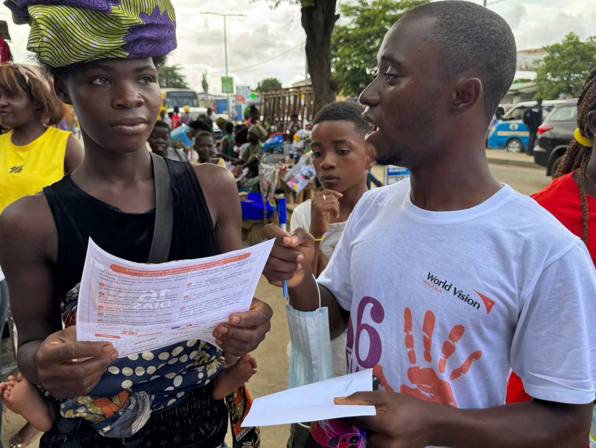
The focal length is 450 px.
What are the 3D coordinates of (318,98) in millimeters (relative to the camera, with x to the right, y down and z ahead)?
(526, -3177, 11377)

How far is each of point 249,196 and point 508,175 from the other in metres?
9.39

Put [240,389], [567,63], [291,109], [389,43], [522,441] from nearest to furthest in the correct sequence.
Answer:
[522,441] < [389,43] < [240,389] < [291,109] < [567,63]

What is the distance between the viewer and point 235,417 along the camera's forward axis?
142 centimetres

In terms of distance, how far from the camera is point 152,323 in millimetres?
1004

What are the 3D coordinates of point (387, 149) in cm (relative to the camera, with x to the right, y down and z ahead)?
(23, -19, 115)

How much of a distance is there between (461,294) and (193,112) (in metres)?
26.5

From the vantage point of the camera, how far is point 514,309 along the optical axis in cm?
100

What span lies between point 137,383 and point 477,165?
1.00 metres

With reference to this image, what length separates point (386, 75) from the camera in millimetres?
1136

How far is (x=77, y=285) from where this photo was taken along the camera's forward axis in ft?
3.73

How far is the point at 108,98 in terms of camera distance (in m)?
1.16

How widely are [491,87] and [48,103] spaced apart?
8.63 ft

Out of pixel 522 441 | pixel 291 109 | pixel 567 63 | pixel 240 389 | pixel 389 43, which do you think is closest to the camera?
pixel 522 441

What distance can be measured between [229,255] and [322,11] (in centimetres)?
1136

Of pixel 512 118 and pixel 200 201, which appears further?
pixel 512 118

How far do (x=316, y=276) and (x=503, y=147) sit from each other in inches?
704

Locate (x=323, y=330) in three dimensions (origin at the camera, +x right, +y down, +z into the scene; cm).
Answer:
(8, 31, 133)

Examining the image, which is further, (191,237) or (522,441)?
(191,237)

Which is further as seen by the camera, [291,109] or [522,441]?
[291,109]

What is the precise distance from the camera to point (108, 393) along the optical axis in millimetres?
1116

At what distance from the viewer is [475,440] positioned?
0.95 m

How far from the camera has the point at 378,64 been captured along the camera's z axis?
1191 mm
